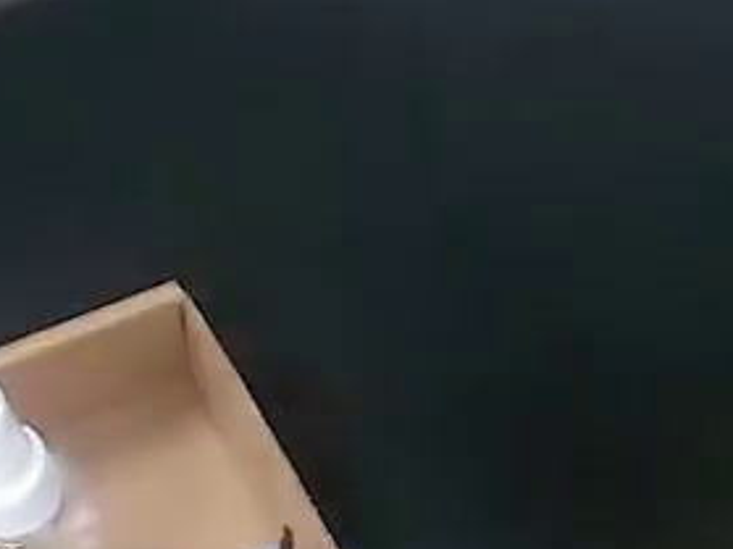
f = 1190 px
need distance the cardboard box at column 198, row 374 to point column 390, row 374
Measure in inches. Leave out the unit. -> 2.8
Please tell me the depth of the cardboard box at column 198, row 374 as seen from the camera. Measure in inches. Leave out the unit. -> 17.3
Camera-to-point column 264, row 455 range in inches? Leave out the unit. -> 15.8
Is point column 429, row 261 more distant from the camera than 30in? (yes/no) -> no
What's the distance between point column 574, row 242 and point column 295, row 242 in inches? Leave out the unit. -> 4.4
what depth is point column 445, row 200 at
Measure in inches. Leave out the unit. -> 19.2
